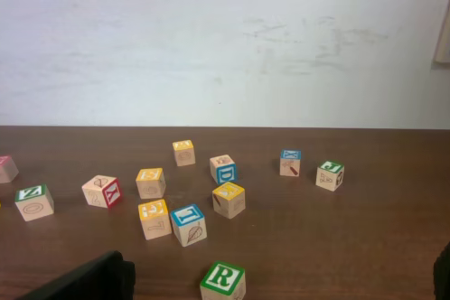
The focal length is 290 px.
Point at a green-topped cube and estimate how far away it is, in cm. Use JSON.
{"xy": [222, 285], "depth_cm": 25.0}
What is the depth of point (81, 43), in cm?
54.0
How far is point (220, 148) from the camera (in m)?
0.539
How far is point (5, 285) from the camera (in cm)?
28.2
